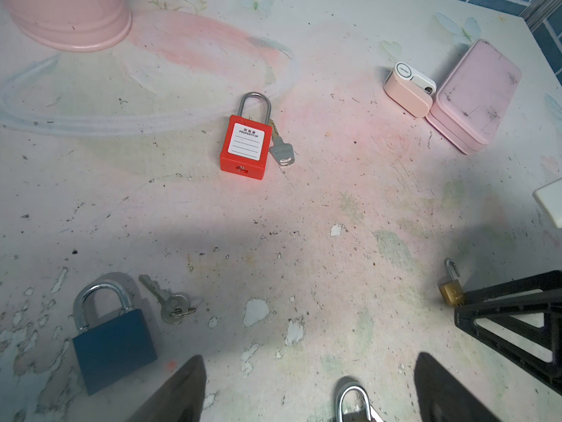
(1) Compute the distance from the fingertips to the key @ (282, 150).
(a) 3 inches
(b) 8 inches
(c) 4 inches
(d) 14 inches
Solution: b
(2) how far is the brass padlock @ (452, 290) in front of gripper along the direction its pointing
(a) 3 inches
(b) 5 inches
Solution: b
(3) Tell me the sideways offset of the brass padlock @ (452, 290) relative to the end effector.
(a) right by 6 inches
(b) left by 6 inches
Solution: a
